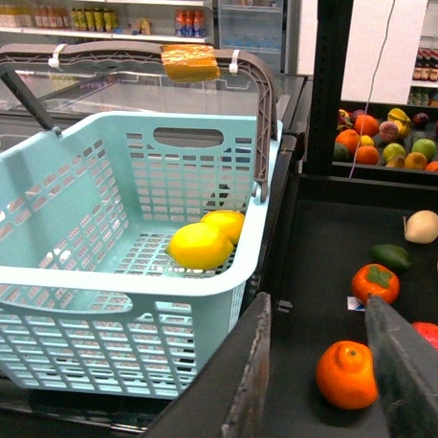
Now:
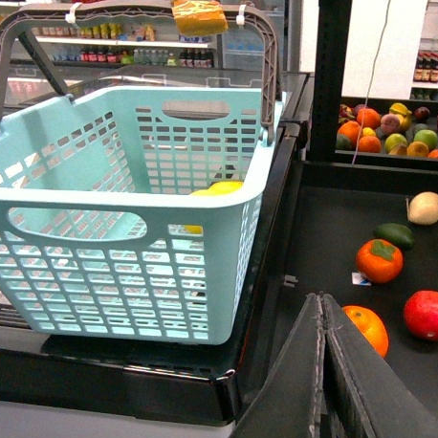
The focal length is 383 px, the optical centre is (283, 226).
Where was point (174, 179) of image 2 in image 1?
[166, 206]
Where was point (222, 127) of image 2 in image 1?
[216, 155]
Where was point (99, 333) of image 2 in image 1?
[85, 389]
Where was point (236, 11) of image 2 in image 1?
[229, 58]
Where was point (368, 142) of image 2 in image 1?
[366, 152]
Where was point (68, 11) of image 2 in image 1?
[51, 55]
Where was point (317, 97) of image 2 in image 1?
[315, 110]
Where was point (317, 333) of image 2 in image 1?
on the gripper
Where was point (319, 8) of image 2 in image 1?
[318, 17]
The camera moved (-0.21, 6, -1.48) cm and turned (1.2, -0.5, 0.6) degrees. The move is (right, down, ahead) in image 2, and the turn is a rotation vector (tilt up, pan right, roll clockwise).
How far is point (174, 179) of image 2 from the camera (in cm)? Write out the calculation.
Match in image 1: (166, 206)
Lens distortion: small
Corrected for the turn = (166, 206) rotated by (-1.2, 0.5, -0.6) degrees = (170, 215)
Parallax in y = 215 − 179 = 36 px
Pixels from centre = 215 − 226 = -11 px
Depth = (focal length × move down − pixels from centre × move ahead) ÷ parallax = (383 × 6 − (-11) × (-1.48)) ÷ 36 = (2298 − 16.28) ÷ 36 = 2281.72 ÷ 36 = 63.4 cm
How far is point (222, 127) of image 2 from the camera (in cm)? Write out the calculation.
Match in image 1: (216, 155)
Lens distortion: small
Corrected for the turn = (216, 155) rotated by (-1.2, 0.5, -0.6) degrees = (219, 164)
Parallax in y = 164 − 127 = 37 px
Pixels from centre = 164 − 226 = -62 px
Depth = (focal length × move down − pixels from centre × move ahead) ÷ parallax = (383 × 6 − (-62) × (-1.48)) ÷ 37 = (2298 − 91.76) ÷ 37 = 2206.24 ÷ 37 = 59.6 cm
